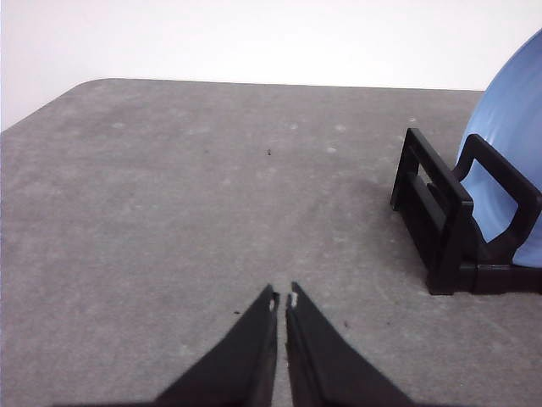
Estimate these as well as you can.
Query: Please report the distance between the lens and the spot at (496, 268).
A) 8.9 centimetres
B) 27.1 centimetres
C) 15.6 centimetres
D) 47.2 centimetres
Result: B) 27.1 centimetres
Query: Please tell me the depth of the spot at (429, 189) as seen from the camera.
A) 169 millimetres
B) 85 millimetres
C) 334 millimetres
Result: C) 334 millimetres
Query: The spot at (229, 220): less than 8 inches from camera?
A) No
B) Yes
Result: A) No
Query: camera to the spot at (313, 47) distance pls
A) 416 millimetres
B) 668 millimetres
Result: B) 668 millimetres
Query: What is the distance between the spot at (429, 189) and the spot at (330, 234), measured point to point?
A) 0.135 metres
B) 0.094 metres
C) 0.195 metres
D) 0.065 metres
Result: B) 0.094 metres
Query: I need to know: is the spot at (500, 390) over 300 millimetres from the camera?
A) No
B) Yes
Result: A) No
